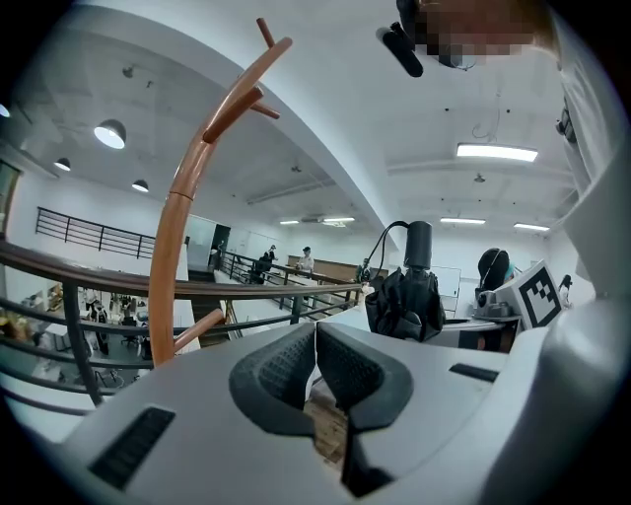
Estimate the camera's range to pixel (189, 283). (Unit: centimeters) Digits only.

54.6

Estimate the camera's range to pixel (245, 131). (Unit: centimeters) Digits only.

230.6

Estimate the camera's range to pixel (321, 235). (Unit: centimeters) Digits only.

598.0

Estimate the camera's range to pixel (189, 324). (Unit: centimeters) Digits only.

252.2

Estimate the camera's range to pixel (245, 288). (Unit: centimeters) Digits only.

74.2

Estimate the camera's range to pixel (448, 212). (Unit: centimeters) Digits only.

353.6

